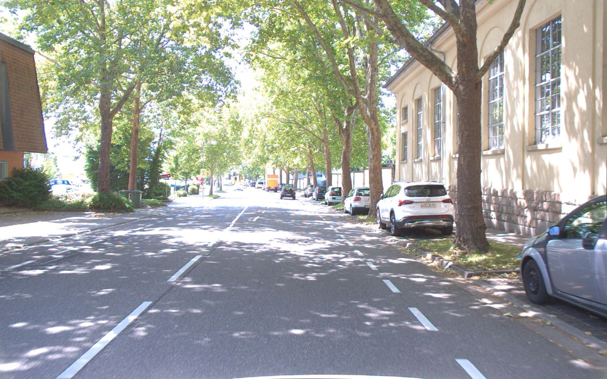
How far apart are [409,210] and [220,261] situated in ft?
24.4

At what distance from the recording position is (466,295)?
742 centimetres

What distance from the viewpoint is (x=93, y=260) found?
1033 cm

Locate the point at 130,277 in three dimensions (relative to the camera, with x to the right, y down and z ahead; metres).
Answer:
(-2.90, 1.41, 8.32)

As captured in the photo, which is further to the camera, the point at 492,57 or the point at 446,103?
the point at 446,103

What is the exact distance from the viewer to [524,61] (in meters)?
15.3

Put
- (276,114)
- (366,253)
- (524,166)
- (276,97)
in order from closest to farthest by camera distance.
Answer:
(366,253) → (524,166) → (276,97) → (276,114)

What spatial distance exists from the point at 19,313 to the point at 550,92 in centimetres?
1354

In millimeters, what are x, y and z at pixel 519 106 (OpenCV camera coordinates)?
(6436, -2322, 15563)

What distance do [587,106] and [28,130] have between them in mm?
25467

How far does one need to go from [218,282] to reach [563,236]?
488 cm

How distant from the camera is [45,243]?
13.7 m

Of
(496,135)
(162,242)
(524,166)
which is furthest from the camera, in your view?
(496,135)

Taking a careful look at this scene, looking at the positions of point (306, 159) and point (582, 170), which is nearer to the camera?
point (582, 170)

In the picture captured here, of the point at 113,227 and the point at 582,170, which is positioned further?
the point at 113,227

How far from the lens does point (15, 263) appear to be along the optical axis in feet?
32.6

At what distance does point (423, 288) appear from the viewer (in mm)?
7935

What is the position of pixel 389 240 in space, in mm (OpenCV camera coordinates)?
(2355, 1514, 14875)

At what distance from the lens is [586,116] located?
474 inches

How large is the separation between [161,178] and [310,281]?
41.0m

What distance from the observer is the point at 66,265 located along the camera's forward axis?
9.62 meters

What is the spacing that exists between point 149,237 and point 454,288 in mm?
9892

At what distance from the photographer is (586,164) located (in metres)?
12.1
